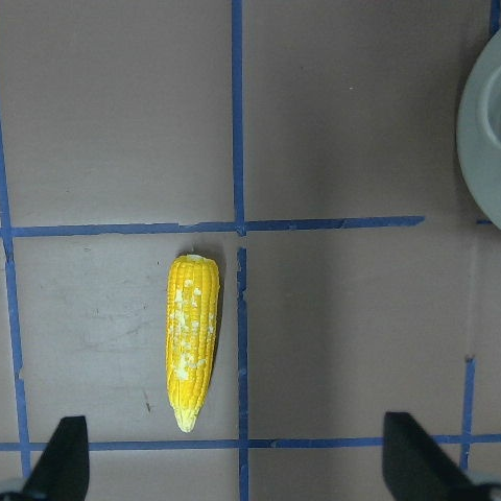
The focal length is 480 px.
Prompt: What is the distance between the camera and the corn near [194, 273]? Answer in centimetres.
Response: Approx. 44.9 cm.

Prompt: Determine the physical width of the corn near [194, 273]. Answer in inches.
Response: Approx. 1.8 in.

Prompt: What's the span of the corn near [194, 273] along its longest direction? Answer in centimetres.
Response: Approx. 17.4 cm.

